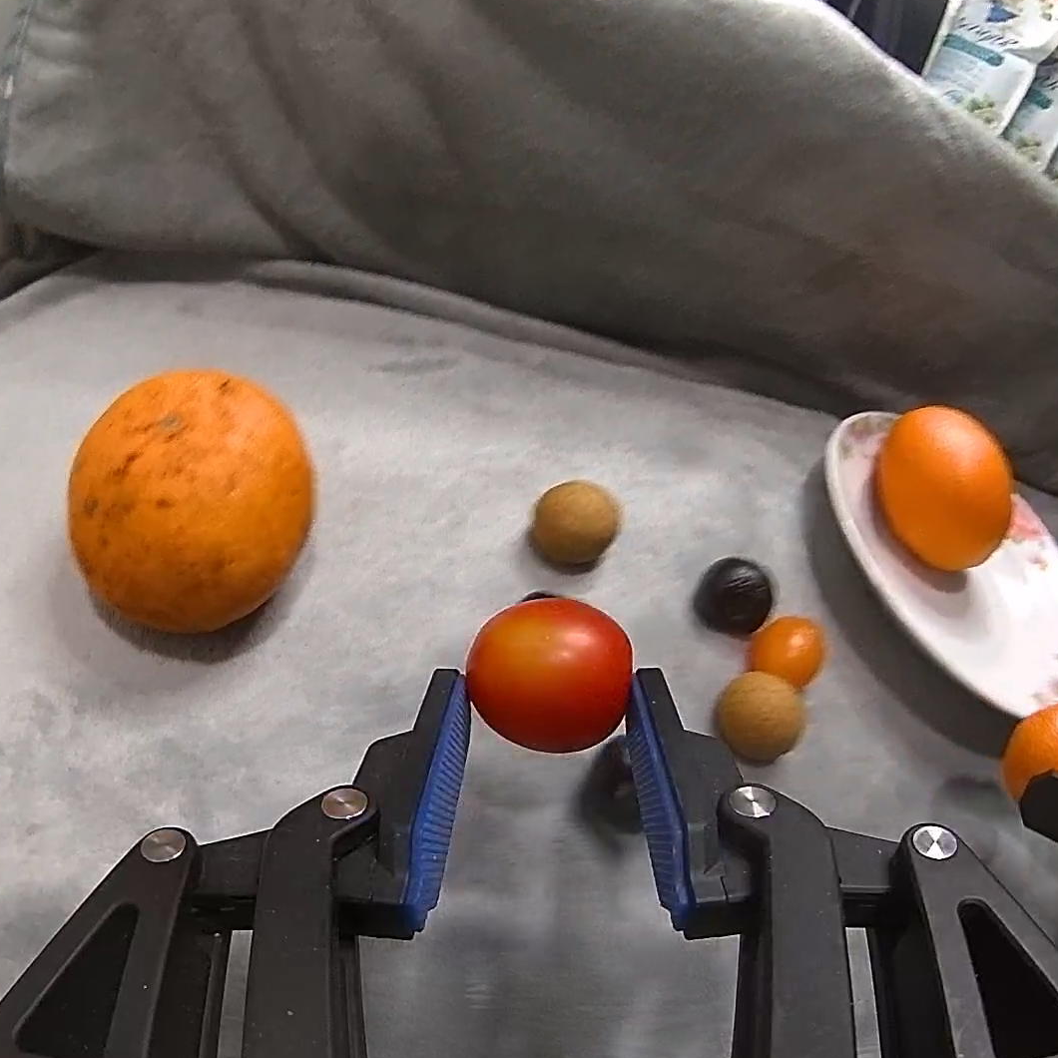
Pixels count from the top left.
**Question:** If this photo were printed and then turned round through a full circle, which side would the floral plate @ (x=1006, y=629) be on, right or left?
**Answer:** right

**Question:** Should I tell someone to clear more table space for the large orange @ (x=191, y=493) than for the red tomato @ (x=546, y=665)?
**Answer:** yes

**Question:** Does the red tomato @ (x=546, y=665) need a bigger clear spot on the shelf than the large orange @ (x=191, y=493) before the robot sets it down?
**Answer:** no

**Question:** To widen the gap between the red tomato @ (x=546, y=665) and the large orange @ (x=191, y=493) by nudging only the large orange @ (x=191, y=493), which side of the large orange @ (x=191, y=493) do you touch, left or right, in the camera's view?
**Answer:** right

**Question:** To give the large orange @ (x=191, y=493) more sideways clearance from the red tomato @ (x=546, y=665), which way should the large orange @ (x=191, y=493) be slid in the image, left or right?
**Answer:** left

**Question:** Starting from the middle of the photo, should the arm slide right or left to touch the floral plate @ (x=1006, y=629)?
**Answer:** right

